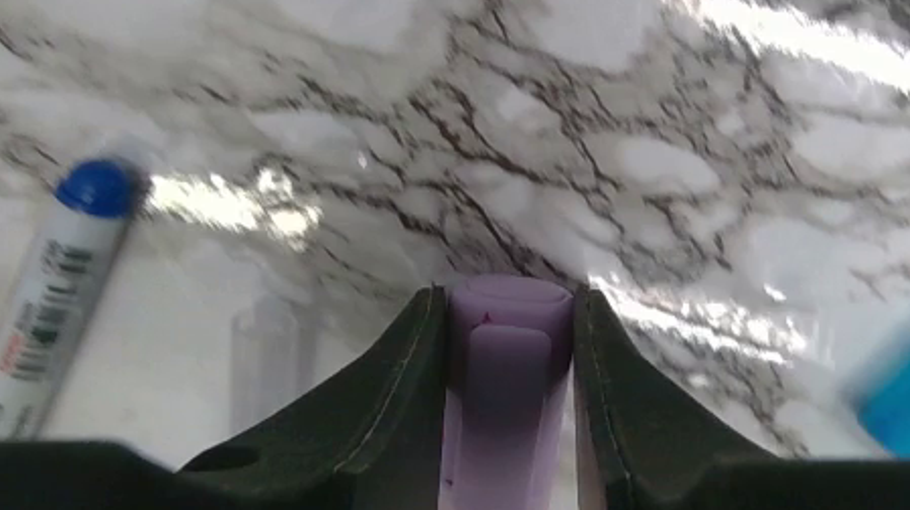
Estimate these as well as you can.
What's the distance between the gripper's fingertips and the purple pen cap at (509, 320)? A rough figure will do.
~15 millimetres
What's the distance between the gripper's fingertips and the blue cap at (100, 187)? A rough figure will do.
~73 millimetres
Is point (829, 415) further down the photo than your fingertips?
yes
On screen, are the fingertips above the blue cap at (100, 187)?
no
